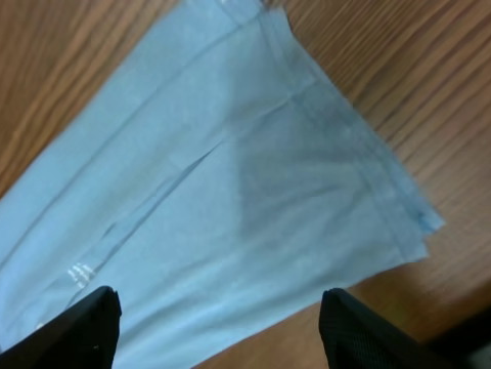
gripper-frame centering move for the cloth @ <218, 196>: 0.001 metres left / 0.041 metres down
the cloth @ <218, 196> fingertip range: 0.156 metres
